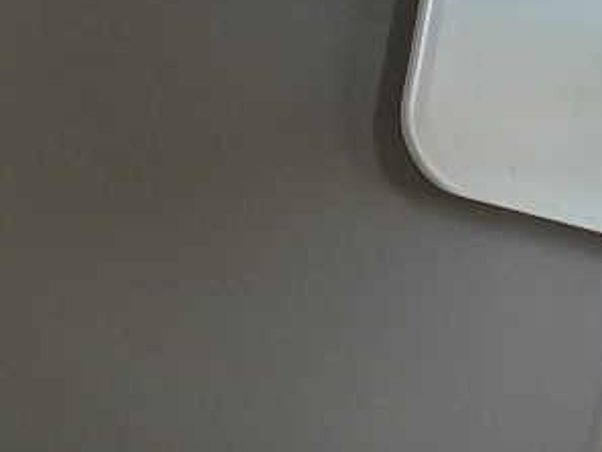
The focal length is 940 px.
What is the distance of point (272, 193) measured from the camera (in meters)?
0.379

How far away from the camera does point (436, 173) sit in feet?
1.305

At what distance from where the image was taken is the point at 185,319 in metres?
0.363

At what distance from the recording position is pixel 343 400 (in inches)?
15.14

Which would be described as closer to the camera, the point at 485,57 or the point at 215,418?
the point at 215,418

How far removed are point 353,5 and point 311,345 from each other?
5.65 inches

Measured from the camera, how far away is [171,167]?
36.4 cm

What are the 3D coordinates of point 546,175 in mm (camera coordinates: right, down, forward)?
(112, -23, 425)

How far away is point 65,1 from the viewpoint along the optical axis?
35.3 centimetres

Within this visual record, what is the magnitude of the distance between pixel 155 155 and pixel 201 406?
0.097 meters

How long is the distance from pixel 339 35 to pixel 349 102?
1.12 inches

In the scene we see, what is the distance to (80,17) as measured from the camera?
1.164 feet

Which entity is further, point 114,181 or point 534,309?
point 534,309

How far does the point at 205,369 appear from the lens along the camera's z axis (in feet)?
1.197

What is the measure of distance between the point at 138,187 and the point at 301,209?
0.214ft

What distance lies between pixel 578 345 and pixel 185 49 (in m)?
0.220

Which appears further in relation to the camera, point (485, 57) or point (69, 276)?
point (485, 57)

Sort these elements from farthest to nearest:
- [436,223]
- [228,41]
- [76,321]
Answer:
[436,223]
[228,41]
[76,321]

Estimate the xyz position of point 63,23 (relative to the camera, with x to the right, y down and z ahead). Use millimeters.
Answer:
(-87, -75, 353)

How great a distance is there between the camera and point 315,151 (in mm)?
386

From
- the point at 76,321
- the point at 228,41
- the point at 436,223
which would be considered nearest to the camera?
the point at 76,321

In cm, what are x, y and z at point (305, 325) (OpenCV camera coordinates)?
(0.2, 4.0, 38.0)

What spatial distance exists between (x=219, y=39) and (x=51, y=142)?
7.7 centimetres
